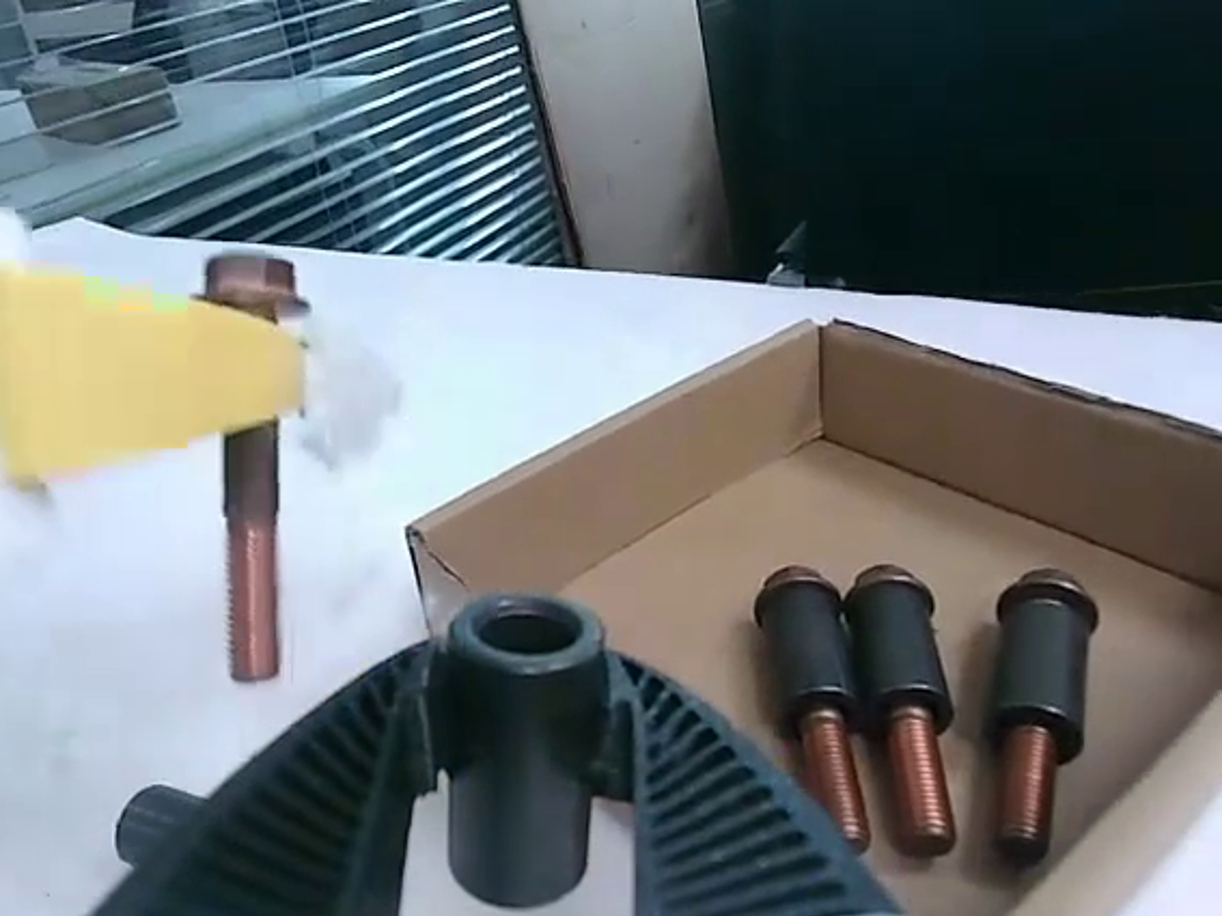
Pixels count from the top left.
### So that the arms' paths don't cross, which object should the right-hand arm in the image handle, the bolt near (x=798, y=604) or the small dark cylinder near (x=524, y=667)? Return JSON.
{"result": "the bolt"}

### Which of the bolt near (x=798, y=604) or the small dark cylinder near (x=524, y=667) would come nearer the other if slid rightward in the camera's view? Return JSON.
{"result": "the small dark cylinder"}

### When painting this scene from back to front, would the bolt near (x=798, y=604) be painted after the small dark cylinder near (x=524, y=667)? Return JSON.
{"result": "no"}

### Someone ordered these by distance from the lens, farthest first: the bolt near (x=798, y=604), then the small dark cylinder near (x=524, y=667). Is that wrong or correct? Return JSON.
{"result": "correct"}

